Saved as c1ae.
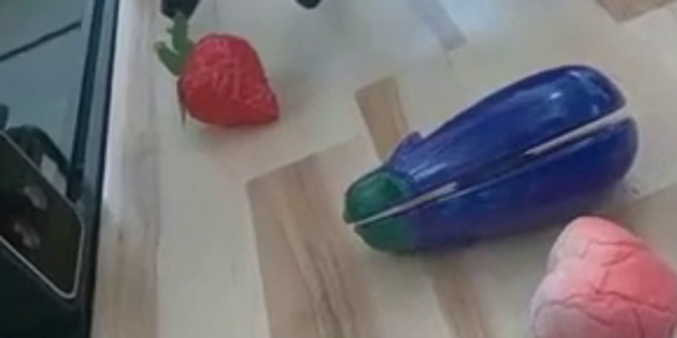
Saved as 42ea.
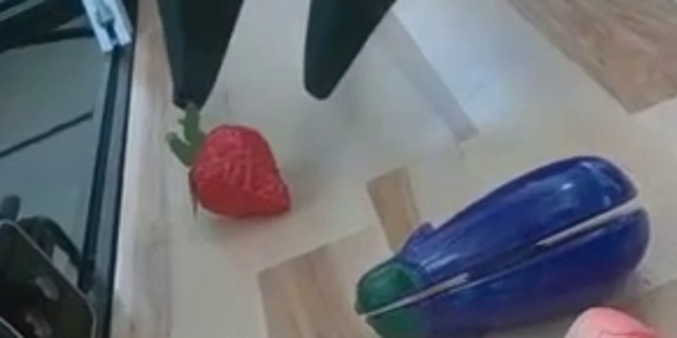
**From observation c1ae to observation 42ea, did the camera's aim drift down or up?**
up

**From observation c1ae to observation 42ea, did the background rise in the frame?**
no

